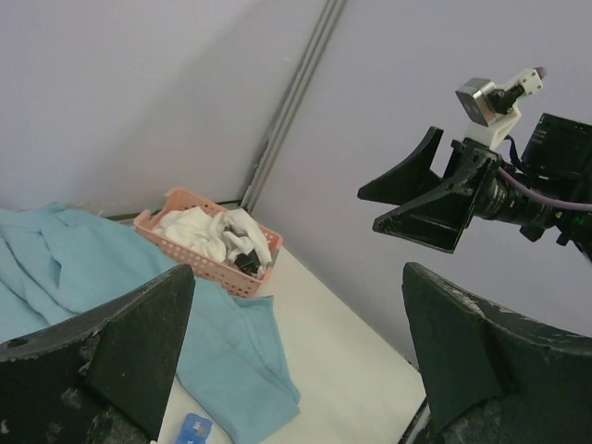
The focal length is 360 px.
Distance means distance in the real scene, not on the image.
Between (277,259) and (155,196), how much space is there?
0.35m

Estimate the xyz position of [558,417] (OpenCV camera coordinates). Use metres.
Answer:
(0.044, 0.034, 0.061)

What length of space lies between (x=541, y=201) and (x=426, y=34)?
1.887 feet

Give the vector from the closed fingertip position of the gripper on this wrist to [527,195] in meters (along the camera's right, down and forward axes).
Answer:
(0.231, -0.045, 0.213)

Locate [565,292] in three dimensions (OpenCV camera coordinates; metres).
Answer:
(0.527, 0.142, 0.713)

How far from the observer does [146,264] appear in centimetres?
68.8

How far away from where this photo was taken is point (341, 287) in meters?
1.01

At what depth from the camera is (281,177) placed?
1.07 m

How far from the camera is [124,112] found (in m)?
0.70

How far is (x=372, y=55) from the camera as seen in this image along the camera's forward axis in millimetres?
862

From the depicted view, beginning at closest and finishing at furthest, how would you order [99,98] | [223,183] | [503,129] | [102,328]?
[102,328] < [503,129] < [99,98] < [223,183]

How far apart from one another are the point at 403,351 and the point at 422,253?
0.27m

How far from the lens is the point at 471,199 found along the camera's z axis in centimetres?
33.3

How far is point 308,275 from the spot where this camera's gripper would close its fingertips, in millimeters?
828

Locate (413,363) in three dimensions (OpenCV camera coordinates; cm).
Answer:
(28.2, 35.6, 90.2)

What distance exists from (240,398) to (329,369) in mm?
226

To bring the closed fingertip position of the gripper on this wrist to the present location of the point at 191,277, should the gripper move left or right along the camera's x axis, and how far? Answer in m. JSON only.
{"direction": "left", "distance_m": 0.042}

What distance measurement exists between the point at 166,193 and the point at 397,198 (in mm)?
590

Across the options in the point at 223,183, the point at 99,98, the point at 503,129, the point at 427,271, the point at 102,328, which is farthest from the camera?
the point at 223,183

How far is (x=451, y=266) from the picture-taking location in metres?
0.83

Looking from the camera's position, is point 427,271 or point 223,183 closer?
point 427,271

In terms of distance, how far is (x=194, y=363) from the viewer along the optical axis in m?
0.57

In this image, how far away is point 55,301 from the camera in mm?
575

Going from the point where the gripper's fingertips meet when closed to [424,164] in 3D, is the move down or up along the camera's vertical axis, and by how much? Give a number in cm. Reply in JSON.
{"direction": "up", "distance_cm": 8.7}

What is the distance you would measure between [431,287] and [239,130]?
91.2cm

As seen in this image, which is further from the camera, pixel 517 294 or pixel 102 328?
pixel 517 294

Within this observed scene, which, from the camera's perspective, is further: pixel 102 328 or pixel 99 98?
pixel 99 98
